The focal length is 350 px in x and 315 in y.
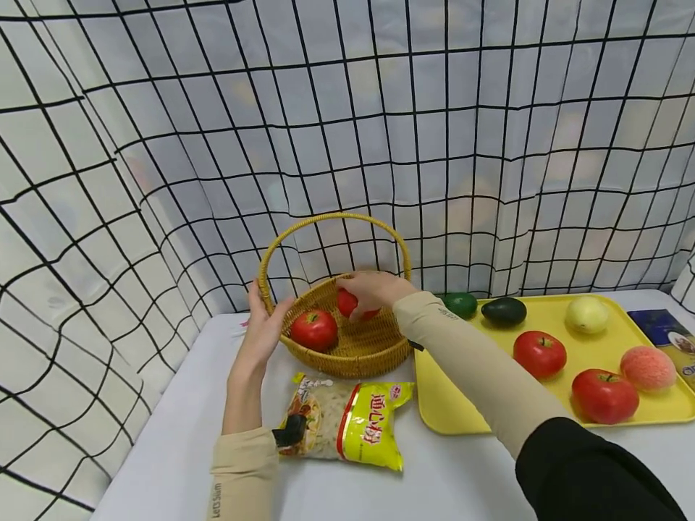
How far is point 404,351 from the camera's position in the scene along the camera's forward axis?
24.22 inches

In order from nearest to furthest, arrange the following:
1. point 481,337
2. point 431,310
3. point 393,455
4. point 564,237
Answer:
point 481,337 < point 431,310 < point 393,455 < point 564,237

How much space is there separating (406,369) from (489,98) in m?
0.512

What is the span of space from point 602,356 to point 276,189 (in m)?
0.658

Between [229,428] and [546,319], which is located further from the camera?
[546,319]

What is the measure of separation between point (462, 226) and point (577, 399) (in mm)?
376

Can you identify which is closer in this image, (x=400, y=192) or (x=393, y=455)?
(x=393, y=455)

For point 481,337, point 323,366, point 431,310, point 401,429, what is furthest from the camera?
point 323,366

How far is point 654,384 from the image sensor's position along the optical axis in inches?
18.46

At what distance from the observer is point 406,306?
0.453 meters

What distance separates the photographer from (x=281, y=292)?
80.8cm

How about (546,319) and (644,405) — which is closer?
(644,405)

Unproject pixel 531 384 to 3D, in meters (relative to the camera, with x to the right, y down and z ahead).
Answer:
(0.172, 0.130, 0.309)

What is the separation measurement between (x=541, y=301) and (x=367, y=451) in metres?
0.437

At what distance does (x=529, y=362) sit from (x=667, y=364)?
0.203 metres

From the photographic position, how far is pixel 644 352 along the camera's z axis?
0.487 m

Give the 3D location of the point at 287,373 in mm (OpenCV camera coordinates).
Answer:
(-104, 223, 651)

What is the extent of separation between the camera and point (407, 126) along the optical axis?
55.9cm

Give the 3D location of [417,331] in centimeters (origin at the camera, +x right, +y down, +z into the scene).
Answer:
(8.6, 9.8, 42.7)

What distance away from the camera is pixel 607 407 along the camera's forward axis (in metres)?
0.444

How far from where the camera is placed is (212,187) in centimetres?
66.6

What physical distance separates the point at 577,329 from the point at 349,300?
424 mm

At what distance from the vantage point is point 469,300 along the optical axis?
693mm
